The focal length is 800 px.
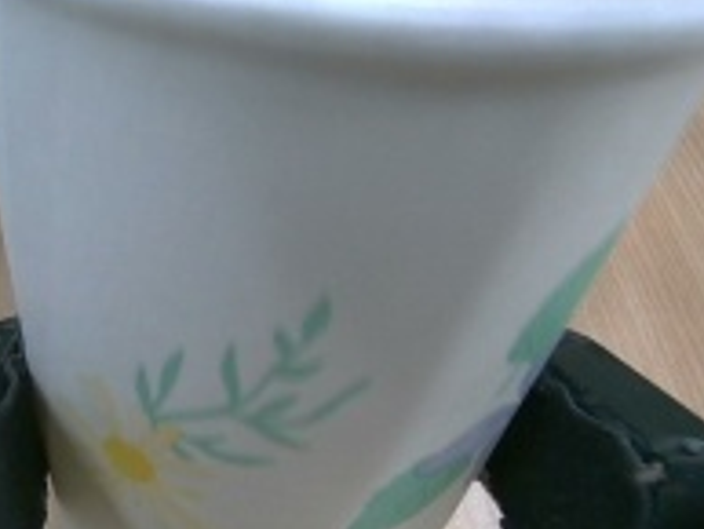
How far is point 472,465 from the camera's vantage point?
80mm

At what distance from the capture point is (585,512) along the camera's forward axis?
3.19 inches

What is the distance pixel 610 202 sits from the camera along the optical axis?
2.32 inches

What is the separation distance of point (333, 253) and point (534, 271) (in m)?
0.01

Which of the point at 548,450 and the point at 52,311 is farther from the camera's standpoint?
the point at 548,450

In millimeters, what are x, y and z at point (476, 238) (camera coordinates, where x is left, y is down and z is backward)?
(-8, -2, -54)

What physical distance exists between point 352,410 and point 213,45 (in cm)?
3.1

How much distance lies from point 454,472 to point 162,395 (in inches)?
1.21

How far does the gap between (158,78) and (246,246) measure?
0.01 metres

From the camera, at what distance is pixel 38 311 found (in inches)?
2.61

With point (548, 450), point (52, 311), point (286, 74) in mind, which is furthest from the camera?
point (548, 450)

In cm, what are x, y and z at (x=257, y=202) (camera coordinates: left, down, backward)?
(0.6, -0.4, -5.0)

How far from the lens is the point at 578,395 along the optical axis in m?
0.08

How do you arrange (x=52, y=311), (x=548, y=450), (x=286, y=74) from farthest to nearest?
(x=548, y=450) → (x=52, y=311) → (x=286, y=74)

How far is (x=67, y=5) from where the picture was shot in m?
0.04

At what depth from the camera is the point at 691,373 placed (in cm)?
23.2

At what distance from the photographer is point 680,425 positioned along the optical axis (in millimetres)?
79

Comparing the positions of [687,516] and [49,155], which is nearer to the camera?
[49,155]

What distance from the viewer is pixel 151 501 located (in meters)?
0.07

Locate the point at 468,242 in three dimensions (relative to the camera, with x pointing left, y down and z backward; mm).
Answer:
(-7, -1, -54)

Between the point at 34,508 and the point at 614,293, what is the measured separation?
7.90 inches
